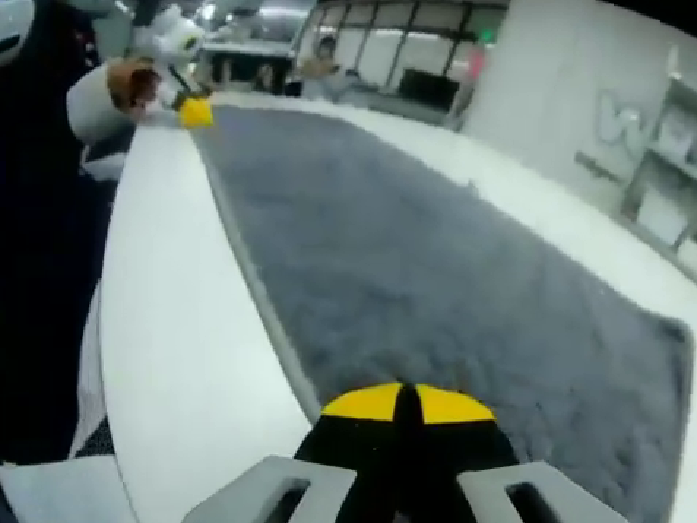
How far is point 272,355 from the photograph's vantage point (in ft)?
0.421

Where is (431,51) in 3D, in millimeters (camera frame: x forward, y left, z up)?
(3461, -1041, 2895)

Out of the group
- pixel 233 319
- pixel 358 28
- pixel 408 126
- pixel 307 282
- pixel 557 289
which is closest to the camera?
pixel 233 319

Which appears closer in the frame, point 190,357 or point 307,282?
point 190,357

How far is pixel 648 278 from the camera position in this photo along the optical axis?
0.362 meters

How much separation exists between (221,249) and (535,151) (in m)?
2.879

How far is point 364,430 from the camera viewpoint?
0.082 m

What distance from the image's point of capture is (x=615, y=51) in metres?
1.406

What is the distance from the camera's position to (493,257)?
0.255 meters

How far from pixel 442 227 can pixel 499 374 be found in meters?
0.168

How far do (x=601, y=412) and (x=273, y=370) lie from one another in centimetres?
18.0

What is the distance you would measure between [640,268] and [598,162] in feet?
7.390

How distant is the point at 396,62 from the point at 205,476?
500.4 cm

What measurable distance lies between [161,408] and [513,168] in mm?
954

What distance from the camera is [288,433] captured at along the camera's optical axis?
0.331ft

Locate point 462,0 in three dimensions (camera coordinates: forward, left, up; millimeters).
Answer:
(2798, -1332, 3438)

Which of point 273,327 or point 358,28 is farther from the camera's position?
point 358,28

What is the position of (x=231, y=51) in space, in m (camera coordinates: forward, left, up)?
(0.590, 0.308, 0.493)

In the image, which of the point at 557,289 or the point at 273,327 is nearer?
the point at 273,327

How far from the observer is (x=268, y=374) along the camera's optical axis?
0.120m

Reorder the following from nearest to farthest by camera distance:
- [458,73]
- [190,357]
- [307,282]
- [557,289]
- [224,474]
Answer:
[224,474]
[190,357]
[307,282]
[557,289]
[458,73]

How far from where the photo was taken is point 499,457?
6.3 centimetres

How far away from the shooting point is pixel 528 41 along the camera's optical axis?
191.9 cm
